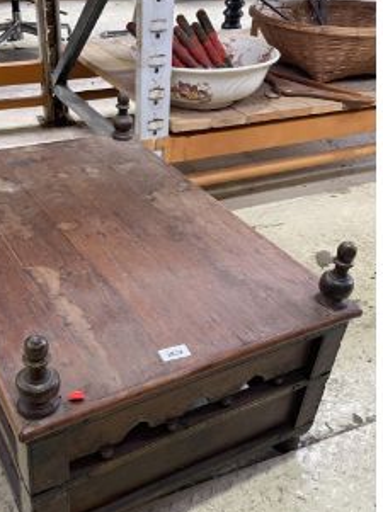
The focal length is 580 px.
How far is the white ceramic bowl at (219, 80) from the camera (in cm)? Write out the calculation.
Opposite edges: (173, 105), (264, 39)
True size ≈ 36.1 cm
Apparent size = √((264 - 173)² + (105 - 39)²) = 112 px
Depth = focal length · true size / apparent size = 580 · 36.1 / 112 = 186.9 cm
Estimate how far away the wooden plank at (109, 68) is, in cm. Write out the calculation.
Opposite edges: (127, 35), (127, 96)
True size ≈ 23.8 cm
Apparent size = 96 - 35 = 61 px
Depth = focal length · true size / apparent size = 580 · 23.8 / 61 = 226.3 cm
